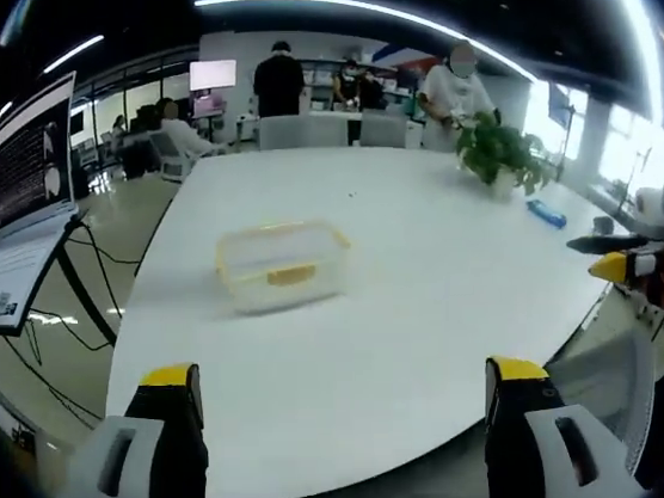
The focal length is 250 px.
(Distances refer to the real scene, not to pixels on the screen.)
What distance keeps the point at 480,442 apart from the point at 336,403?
0.17 meters

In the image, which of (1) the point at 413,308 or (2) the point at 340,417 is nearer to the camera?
(2) the point at 340,417

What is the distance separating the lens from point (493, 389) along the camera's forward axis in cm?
7.4

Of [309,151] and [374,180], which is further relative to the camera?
[309,151]

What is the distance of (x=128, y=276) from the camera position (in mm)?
1433

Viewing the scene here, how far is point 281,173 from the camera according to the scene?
2.651 feet

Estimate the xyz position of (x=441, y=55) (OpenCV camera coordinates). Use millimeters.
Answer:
(2314, -4207, 3910)

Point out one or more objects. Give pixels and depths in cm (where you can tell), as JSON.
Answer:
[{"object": "white table", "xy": [407, 319], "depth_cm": 33.4}, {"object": "clear plastic food container", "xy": [280, 266]}, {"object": "blue packet", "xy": [545, 214], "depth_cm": 65.9}, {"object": "potted plant", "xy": [498, 155], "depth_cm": 66.8}, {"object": "stand", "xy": [63, 276]}]

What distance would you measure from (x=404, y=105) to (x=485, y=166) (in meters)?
4.02

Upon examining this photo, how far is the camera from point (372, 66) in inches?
150.11

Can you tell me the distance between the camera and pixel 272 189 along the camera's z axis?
0.69 m

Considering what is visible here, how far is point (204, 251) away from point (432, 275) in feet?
1.39

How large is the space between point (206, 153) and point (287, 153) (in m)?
1.14

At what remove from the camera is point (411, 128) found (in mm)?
2705

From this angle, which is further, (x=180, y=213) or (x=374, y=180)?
(x=374, y=180)

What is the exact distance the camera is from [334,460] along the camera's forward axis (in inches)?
7.07

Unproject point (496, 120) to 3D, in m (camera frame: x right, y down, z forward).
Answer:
(0.630, -0.501, 0.734)

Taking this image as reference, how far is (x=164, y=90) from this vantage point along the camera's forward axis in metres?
3.23
